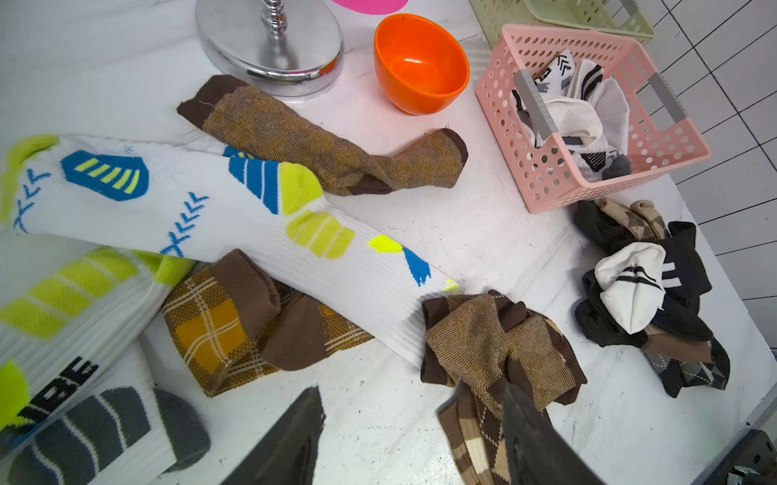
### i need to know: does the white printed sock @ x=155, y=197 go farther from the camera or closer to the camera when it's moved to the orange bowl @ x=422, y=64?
farther

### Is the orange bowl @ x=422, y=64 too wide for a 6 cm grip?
yes

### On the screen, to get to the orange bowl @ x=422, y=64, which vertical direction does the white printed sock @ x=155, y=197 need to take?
up

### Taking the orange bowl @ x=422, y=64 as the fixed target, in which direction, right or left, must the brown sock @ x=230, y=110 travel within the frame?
right

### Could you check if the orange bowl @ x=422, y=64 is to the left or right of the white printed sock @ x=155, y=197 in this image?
right

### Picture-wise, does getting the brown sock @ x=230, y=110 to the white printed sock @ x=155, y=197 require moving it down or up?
down

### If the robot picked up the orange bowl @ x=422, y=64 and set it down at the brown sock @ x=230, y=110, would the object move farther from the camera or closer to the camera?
closer

